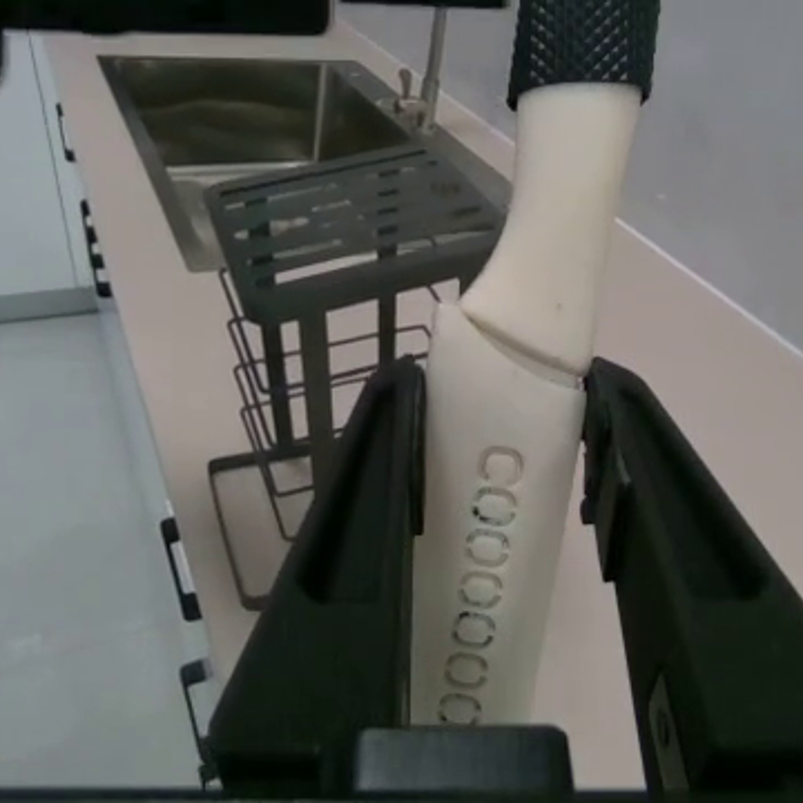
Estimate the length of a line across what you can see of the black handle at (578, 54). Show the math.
Real size ≈ 2.1 cm
Endpoints: (514, 54), (654, 54)
Apparent size = 654 - 514 = 140 px
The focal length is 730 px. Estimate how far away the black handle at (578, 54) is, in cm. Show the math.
Distance = focal length × real size / apparent size = 730 × 2.1 / 140 = 10.9 cm
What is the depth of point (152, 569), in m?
1.231
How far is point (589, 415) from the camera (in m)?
0.112
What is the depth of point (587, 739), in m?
0.346
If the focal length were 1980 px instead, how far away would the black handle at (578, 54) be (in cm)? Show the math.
Distance = focal length × real size / apparent size = 1980 × 2.1 / 140 = 29.7 cm
